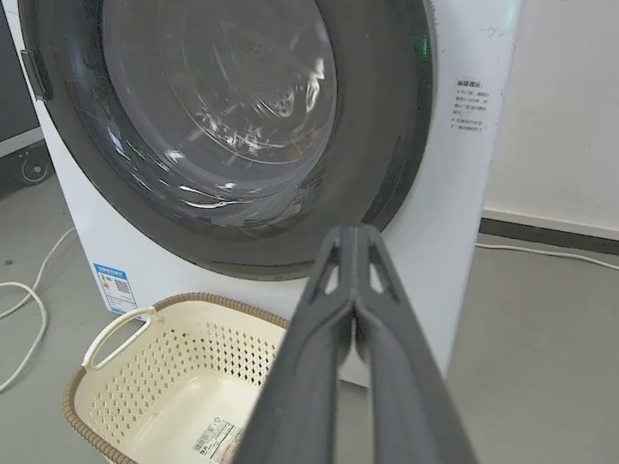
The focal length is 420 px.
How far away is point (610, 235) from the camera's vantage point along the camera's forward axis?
2.924ft

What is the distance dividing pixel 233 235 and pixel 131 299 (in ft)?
1.118

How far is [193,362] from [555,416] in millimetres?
573

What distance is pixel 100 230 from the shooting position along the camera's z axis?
0.695 meters

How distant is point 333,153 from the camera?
0.430 m

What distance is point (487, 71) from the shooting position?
1.163 ft

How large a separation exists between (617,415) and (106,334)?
75.6 centimetres

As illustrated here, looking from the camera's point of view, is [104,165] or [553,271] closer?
[104,165]

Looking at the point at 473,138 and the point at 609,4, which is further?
the point at 609,4

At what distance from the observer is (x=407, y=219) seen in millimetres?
465

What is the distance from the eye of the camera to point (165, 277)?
694 mm

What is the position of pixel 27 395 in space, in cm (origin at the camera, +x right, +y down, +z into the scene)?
(-44.9, 26.2, 70.8)

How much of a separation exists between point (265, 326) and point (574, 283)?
68.0cm

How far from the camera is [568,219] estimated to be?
3.032 feet

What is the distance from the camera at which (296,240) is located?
49.4 cm

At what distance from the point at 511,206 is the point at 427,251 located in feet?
1.992

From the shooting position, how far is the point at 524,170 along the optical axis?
35.82 inches

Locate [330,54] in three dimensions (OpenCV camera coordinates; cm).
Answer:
(2.2, -18.0, 42.0)

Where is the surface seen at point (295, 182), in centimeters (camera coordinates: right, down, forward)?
(-1.6, -5.9, 50.4)

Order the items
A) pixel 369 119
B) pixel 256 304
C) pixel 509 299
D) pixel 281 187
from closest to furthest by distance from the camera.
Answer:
pixel 369 119, pixel 281 187, pixel 256 304, pixel 509 299

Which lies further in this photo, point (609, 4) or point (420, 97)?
point (609, 4)

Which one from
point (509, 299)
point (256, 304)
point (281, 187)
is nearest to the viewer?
point (281, 187)

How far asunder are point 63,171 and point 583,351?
91.0 cm
